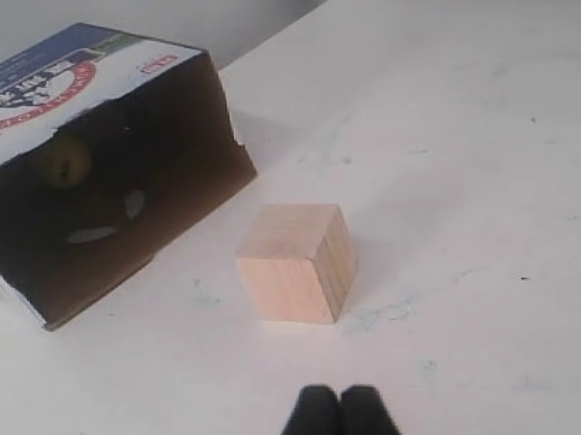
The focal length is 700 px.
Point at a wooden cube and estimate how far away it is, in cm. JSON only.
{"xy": [296, 254], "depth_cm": 44.8}
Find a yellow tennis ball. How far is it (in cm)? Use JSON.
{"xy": [61, 160], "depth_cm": 52.1}
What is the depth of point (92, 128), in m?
0.531
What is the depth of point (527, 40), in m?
0.753
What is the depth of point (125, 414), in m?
0.464
